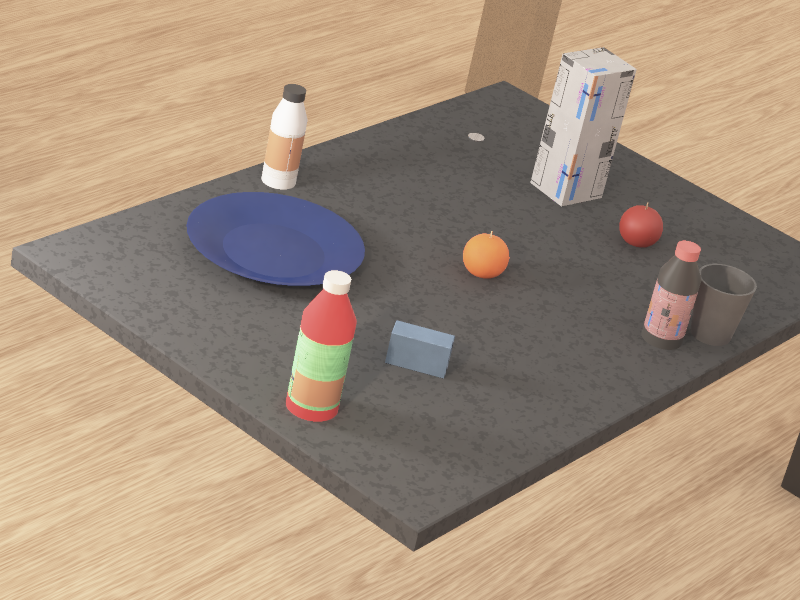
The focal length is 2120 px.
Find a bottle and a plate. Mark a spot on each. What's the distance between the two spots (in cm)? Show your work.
Bottle: pixel (673, 298), depth ~ 266.5 cm
Plate: pixel (274, 238), depth ~ 274.8 cm
Offset in the image plane ~ 51.3 cm
Depth offset = 274.8 - 266.5 = 8.3 cm
Distance = sqrt(offset in the image plane**2 + depth offset**2) = sqrt(51.3**2 + 8.3**2) = 52.0 cm
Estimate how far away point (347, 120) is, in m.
5.047
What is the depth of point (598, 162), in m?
2.980
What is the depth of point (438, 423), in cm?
246.5
